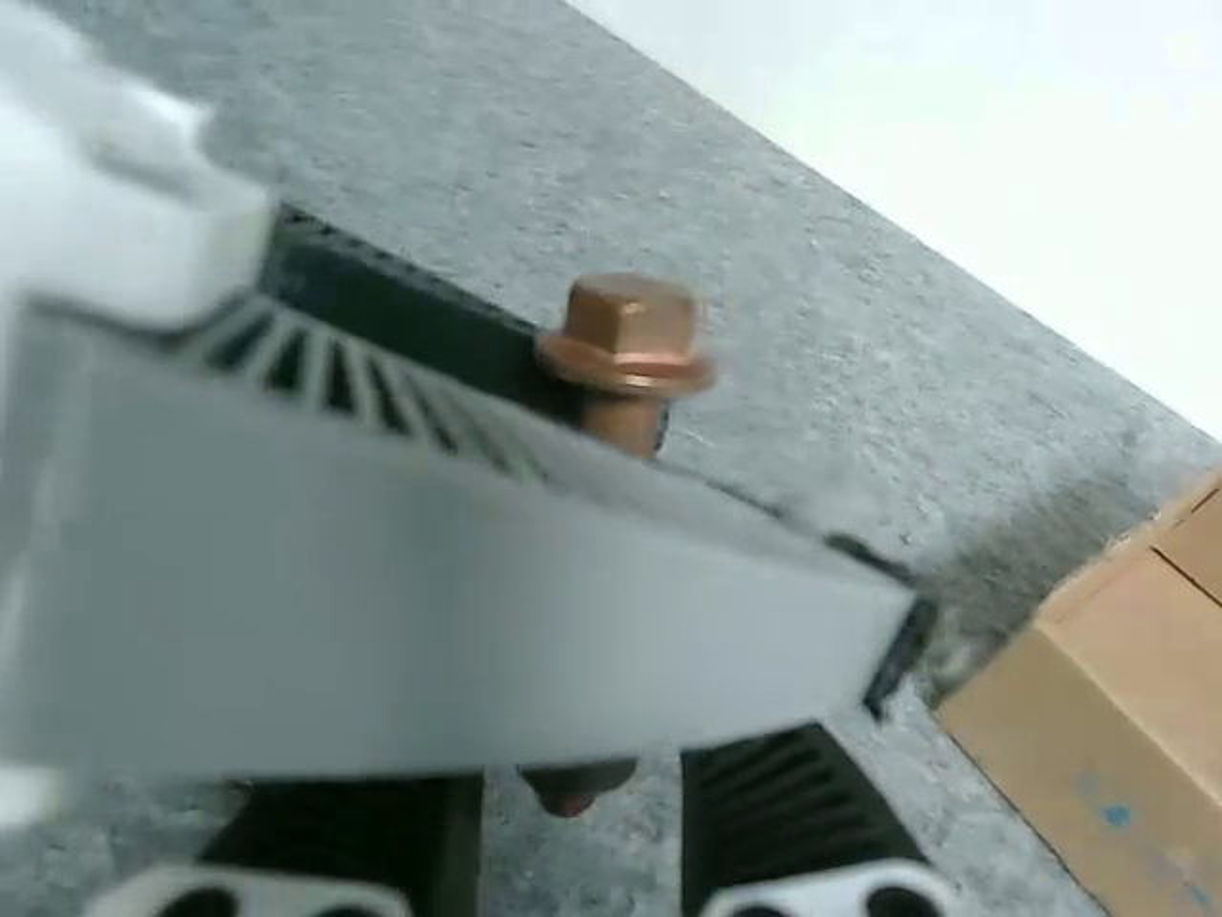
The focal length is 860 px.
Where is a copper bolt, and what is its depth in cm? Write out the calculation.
Location: (625, 342)
Endpoints: (586, 402), (680, 286)
Apparent size = √((680 - 586)² + (402 - 286)²) = 149 px
Physical size ≈ 1.7 cm
Depth = focal length × physical size / apparent size = 860 × 1.7 / 149 = 9.8 cm
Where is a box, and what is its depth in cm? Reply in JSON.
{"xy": [1093, 721], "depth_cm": 20.8}
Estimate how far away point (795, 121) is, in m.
0.503
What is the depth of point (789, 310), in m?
0.386
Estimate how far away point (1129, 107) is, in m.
0.395
